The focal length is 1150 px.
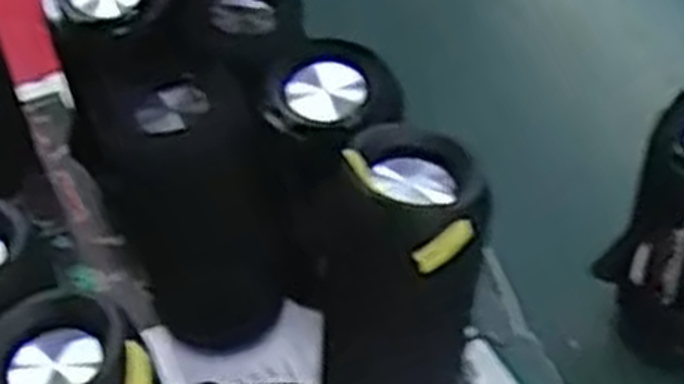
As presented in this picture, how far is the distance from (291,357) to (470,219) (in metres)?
0.167

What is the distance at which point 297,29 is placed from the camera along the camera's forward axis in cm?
56.4

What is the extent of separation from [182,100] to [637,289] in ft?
0.781

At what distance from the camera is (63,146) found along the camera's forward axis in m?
0.698

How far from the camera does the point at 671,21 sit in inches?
55.25

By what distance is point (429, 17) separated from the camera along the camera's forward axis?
4.722ft

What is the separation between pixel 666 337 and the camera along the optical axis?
0.574 metres

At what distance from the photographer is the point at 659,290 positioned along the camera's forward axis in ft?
1.829

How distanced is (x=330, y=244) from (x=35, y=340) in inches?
7.59

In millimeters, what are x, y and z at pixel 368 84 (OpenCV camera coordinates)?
(11, -47, 507)

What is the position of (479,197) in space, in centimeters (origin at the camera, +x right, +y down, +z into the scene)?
(5.4, 0.2, 46.0)

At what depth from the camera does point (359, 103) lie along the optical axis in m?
0.515

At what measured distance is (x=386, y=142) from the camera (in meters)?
0.479

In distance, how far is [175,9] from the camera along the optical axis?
1.905ft

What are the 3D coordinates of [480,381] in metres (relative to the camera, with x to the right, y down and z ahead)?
(0.067, 0.092, 0.561)

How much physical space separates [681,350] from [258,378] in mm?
210

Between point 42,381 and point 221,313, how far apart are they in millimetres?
235

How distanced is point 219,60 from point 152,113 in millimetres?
41
